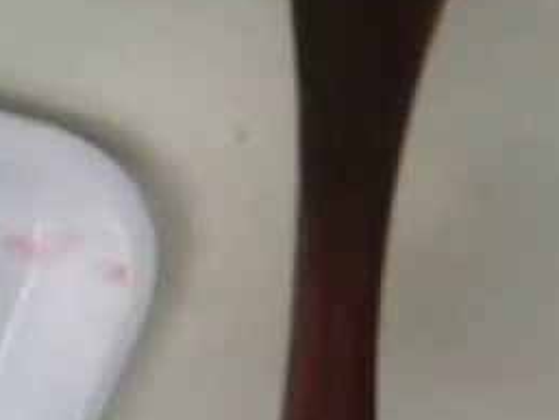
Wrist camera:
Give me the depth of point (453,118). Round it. Close to 23 centimeters.
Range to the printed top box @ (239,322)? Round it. I can't see the printed top box here.
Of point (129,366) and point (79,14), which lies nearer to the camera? Point (79,14).
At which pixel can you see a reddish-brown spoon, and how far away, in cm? (340,301), 10 centimeters
